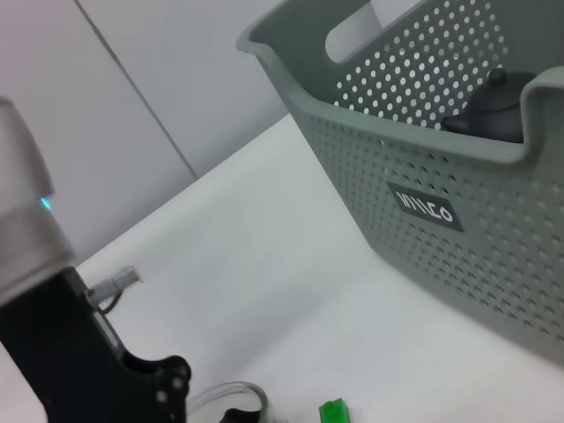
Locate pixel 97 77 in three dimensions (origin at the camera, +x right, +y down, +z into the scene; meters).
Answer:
(-0.211, -0.153, 0.770)

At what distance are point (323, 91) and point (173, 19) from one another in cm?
35.5

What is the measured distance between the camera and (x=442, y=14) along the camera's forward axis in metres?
0.534

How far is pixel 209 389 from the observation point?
499 mm

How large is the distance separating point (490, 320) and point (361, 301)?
120 mm

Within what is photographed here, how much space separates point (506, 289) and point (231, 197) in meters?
0.432

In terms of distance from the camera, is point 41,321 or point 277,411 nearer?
point 41,321

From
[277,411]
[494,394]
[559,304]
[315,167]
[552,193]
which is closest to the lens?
[552,193]

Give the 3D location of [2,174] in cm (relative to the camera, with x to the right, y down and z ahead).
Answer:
(-12.9, -1.7, 31.6)

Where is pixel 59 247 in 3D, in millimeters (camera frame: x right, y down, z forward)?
(-109, 17, 334)

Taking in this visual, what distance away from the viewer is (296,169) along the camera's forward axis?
2.324 ft

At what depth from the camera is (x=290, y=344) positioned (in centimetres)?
49.2

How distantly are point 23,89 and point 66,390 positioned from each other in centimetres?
49.7

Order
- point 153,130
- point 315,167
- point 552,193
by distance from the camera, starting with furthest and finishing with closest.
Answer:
1. point 153,130
2. point 315,167
3. point 552,193

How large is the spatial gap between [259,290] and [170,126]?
0.331 metres

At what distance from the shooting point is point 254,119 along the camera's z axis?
87.0 centimetres

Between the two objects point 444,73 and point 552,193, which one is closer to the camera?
point 552,193

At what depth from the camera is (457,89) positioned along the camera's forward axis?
0.555 m

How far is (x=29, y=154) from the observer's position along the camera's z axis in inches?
12.95

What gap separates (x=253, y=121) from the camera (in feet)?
2.855

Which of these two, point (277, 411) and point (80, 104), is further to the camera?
point (80, 104)

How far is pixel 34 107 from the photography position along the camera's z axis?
2.459ft

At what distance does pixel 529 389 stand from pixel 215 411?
0.707 feet
